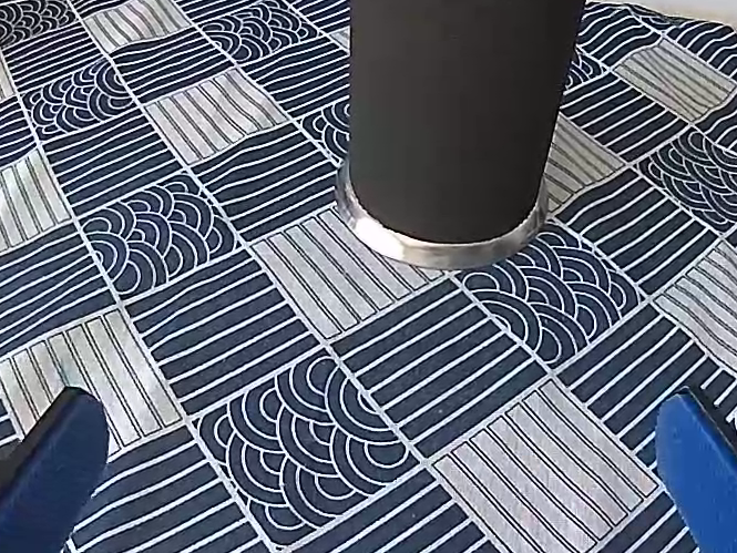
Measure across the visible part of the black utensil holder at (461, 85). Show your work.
True span ≈ 9.8 cm
Edge pixels: (350, 82), (564, 91)
Apparent span = √((564 − 350)² + (91 − 82)²) = 214 px
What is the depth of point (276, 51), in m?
0.486
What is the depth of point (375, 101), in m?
0.306
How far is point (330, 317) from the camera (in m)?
0.328
